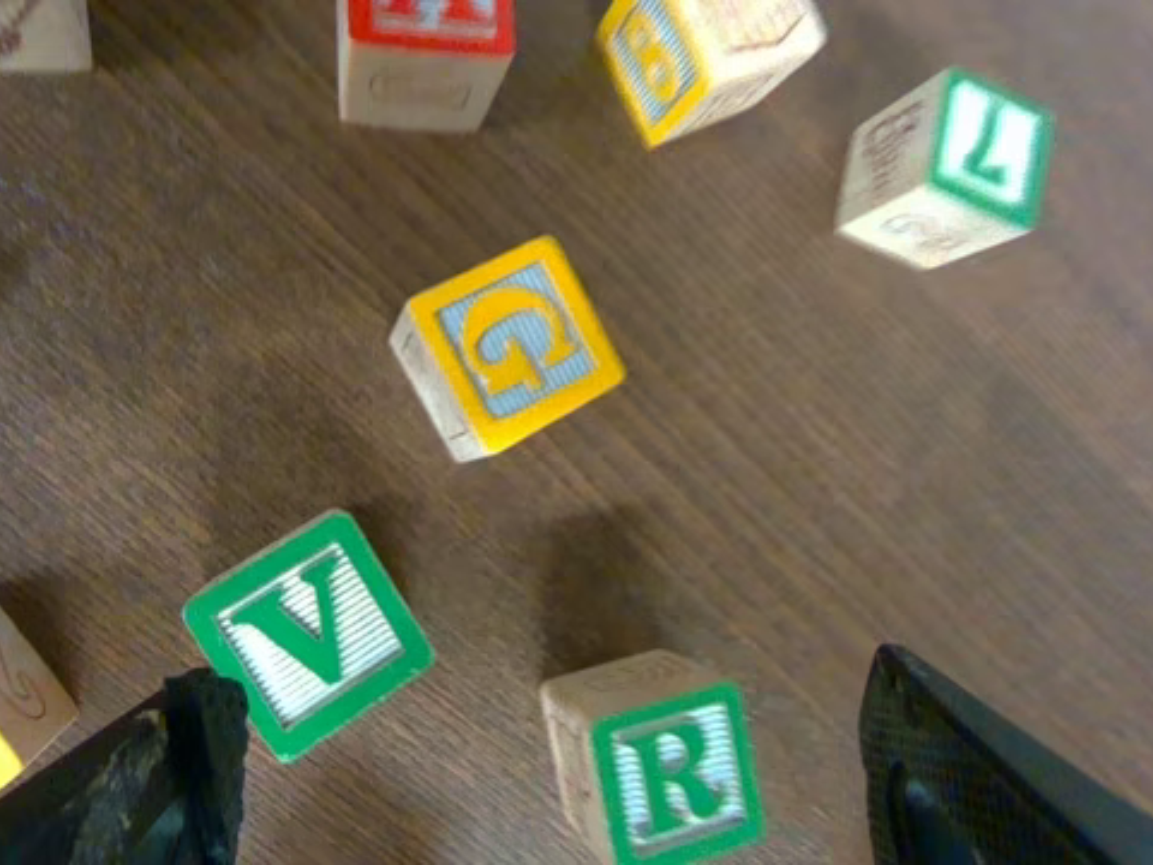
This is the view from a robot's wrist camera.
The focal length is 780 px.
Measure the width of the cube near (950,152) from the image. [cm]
4.4
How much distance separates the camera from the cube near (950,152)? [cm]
16.8
